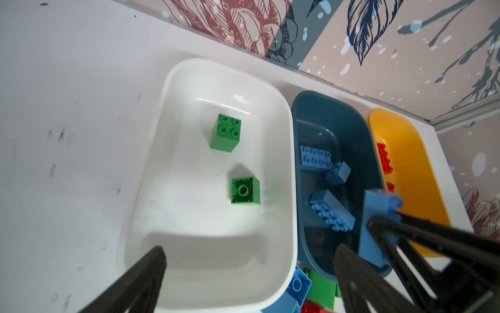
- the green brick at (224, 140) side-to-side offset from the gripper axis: 1.1 in left
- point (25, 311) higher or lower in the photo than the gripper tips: Lower
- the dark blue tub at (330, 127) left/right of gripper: Right
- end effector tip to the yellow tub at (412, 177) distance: 17.6 in
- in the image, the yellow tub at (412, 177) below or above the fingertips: Above
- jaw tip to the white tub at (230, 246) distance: 5.6 in
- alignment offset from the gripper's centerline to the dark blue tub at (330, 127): 6.5 in right, then 1.0 in down
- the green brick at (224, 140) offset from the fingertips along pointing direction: 5.9 in
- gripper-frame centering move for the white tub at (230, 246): 0.9 in left, then 4.3 in down
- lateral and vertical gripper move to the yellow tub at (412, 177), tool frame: 13.9 in right, then 4.9 in down
